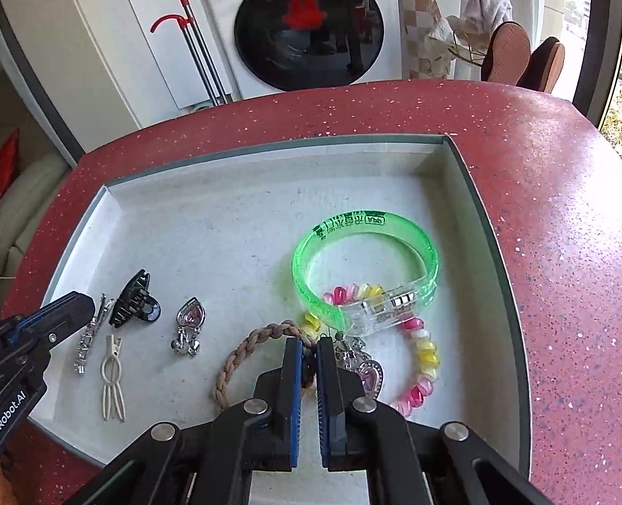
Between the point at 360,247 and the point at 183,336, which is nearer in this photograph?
the point at 183,336

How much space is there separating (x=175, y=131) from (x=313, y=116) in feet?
0.569

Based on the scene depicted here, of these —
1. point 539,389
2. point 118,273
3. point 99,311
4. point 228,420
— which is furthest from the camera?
point 118,273

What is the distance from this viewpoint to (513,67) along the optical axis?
47.5cm

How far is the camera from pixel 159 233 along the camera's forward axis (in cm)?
21.1

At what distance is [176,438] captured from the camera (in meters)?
0.057

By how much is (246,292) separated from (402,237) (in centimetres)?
9.4

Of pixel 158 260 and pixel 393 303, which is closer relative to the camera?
pixel 393 303

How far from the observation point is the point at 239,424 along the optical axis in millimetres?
64

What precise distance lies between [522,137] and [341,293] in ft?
0.798

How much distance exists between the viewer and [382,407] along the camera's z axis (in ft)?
0.231

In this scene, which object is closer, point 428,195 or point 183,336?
point 183,336

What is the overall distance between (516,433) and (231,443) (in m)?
0.105

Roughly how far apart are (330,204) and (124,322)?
0.157 metres

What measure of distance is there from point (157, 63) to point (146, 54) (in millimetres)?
72

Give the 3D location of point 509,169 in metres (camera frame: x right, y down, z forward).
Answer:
(0.162, -0.071, 0.200)

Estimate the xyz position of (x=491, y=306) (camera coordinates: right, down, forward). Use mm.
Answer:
(85, 24, 121)

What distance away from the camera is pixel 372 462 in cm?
5.4

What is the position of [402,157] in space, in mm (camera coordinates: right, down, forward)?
(63, -65, 192)

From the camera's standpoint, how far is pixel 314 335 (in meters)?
0.140

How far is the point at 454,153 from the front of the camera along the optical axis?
0.165 meters

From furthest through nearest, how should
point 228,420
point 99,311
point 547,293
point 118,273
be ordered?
point 118,273
point 99,311
point 547,293
point 228,420

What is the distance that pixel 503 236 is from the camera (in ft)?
0.542
